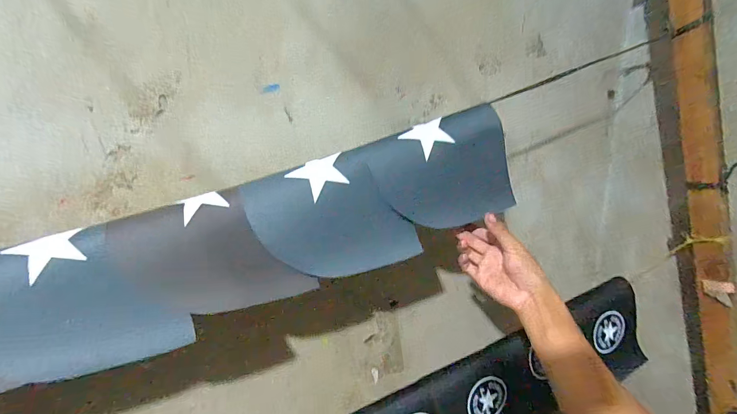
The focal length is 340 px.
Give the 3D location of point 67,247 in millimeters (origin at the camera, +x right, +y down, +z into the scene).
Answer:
(-318, 43, 358)

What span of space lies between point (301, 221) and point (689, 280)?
0.806 meters

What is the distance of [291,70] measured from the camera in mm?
535

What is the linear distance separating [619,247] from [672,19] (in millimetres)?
505

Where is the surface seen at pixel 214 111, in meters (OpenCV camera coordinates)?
(-0.226, -0.141, 0.500)

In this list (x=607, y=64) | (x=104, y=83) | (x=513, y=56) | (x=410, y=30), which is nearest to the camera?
(x=104, y=83)

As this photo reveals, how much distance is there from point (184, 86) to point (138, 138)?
0.321 feet

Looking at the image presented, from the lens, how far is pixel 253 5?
48.3 centimetres

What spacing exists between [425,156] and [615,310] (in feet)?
1.510

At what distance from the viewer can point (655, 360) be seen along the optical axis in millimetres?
819

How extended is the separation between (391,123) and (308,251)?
0.299 meters

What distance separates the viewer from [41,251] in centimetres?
35.2

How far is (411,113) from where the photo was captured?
61.3 cm

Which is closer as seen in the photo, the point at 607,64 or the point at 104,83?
the point at 104,83

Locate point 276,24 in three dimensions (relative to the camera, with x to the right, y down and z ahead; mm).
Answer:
(-137, -273, 507)

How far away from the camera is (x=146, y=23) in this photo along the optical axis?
17.31 inches

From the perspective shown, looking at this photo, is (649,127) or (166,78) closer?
(166,78)

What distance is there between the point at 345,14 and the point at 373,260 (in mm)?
392

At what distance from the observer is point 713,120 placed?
61.1 cm

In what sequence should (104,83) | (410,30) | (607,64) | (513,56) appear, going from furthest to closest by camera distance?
(607,64), (513,56), (410,30), (104,83)

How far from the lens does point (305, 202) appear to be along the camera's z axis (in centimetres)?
41.6

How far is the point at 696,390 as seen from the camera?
75.1 cm

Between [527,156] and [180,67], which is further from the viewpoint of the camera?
[527,156]
